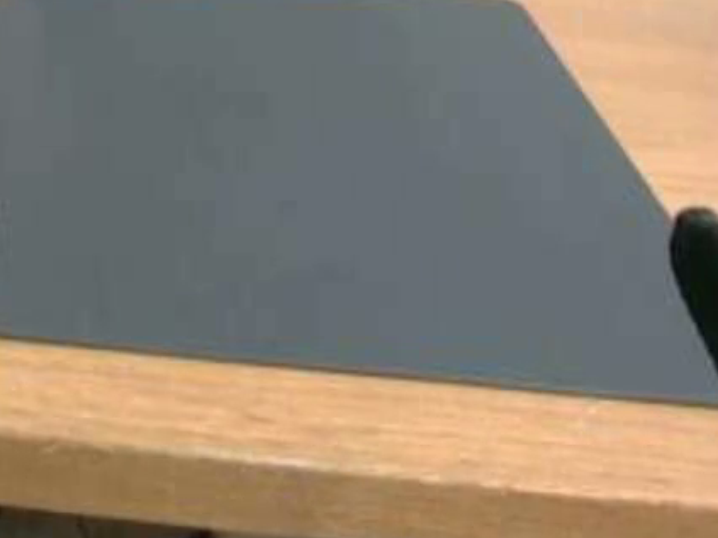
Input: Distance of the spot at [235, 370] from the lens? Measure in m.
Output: approx. 0.261 m
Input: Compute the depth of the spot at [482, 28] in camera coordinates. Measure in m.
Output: approx. 0.560 m
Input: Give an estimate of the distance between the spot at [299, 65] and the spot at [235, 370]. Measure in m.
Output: approx. 0.238 m
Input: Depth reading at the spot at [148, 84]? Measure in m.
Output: approx. 0.424 m
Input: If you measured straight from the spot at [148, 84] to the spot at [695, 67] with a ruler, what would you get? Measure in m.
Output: approx. 0.345 m
